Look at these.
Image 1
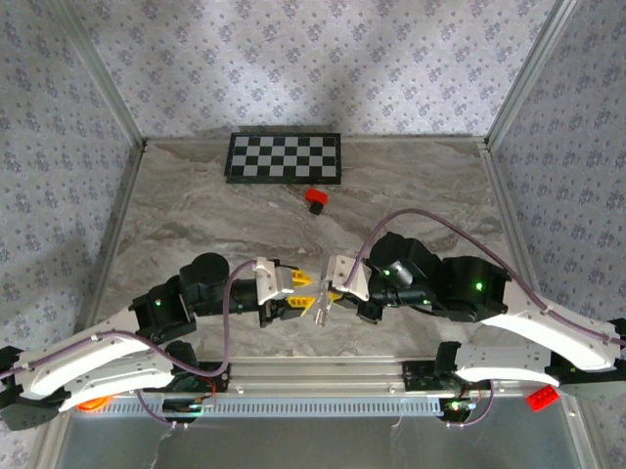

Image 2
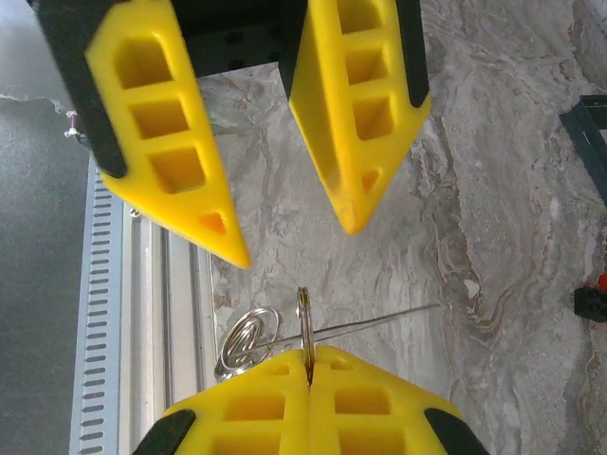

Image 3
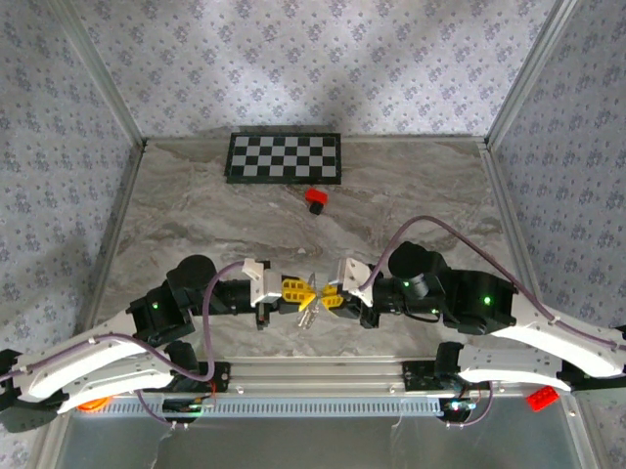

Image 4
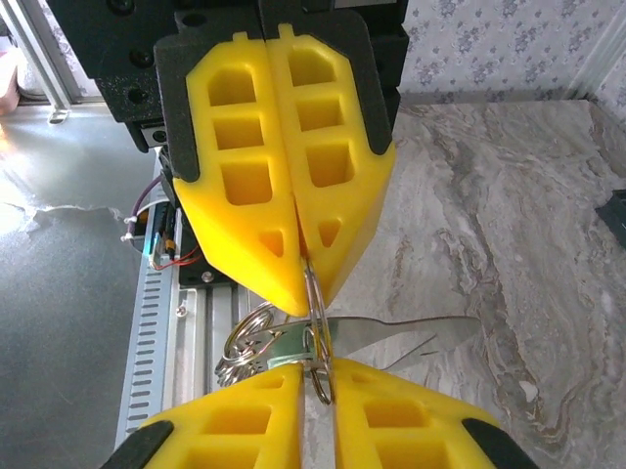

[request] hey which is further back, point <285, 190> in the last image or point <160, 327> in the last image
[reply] point <160, 327> in the last image
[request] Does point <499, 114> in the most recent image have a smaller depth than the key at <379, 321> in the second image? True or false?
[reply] false
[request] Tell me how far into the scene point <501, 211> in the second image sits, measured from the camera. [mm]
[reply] ~474 mm
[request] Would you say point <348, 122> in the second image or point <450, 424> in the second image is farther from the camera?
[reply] point <348, 122> in the second image
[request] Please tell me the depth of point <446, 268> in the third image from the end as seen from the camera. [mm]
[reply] ~432 mm
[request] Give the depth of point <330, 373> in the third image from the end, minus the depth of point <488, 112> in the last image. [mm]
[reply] -646 mm
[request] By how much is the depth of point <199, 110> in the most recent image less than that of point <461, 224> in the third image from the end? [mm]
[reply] 374 mm
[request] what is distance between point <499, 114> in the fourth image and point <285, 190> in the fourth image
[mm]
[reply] ~763 mm
